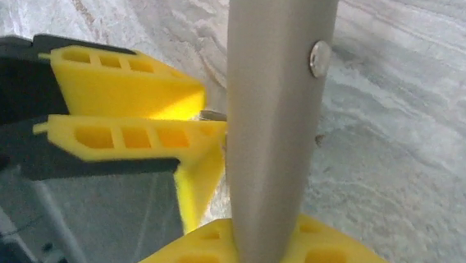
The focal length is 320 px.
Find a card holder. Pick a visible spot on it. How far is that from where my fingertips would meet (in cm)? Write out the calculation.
Where the fingertips would meet: at (257, 235), depth ≈ 9.3 cm
Card holder: at (273, 122), depth ≈ 6.0 cm
Ahead = object depth - fingertip depth = 6.0 - 9.3 = -3.3 cm
Right of the fingertips ≈ 0.3 cm
Down from the fingertips ≈ -3.4 cm
Straight-line distance = √(ahead² + right² + down²) = √((-3.3)² + 0.3² + (-3.4)²) = 4.7 cm
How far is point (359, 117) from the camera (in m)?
0.11
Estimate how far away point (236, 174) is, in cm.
6.6
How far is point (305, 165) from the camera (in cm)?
6.5
